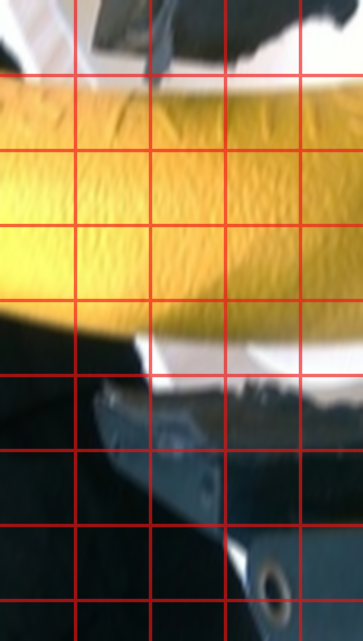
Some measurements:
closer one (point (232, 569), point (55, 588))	Point (55, 588).
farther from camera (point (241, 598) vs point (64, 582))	Point (241, 598).
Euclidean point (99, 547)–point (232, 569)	0.30 meters.
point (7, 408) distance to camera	1.27 meters.
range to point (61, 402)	1.33 meters.
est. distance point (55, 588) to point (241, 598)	0.40 meters.
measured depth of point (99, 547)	1.26 meters.
